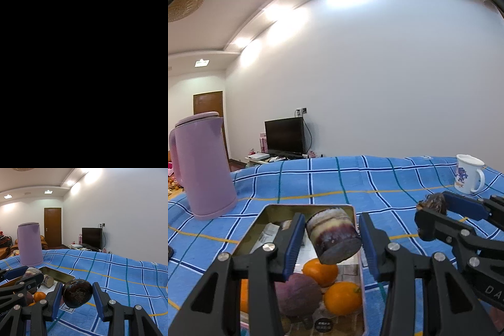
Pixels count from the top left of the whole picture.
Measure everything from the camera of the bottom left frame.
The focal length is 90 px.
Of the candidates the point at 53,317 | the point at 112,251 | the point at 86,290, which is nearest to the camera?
the point at 53,317

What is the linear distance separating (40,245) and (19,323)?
45.4 cm

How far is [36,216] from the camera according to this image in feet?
11.954

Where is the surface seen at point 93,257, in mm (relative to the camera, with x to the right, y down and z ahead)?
(46, 27, 425)

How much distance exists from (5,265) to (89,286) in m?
0.497

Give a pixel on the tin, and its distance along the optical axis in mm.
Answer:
[61,276], 279 mm

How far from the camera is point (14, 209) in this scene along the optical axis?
2.993 m

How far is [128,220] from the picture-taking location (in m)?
1.311

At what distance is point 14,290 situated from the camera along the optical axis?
0.078 meters

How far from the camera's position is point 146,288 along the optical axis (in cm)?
24.7

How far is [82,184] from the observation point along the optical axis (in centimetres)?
233.6

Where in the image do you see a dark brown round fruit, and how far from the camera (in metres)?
(77, 295), 0.101 metres

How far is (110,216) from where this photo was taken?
64.71 inches

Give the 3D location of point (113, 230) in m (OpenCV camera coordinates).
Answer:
(0.561, -0.420, 1.629)

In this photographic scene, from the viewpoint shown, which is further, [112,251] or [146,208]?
[112,251]

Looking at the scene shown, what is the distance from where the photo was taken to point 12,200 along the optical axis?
2.794m

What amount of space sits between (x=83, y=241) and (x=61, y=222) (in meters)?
2.515

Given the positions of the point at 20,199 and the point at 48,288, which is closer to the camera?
the point at 48,288

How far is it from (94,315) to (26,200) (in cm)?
489.7
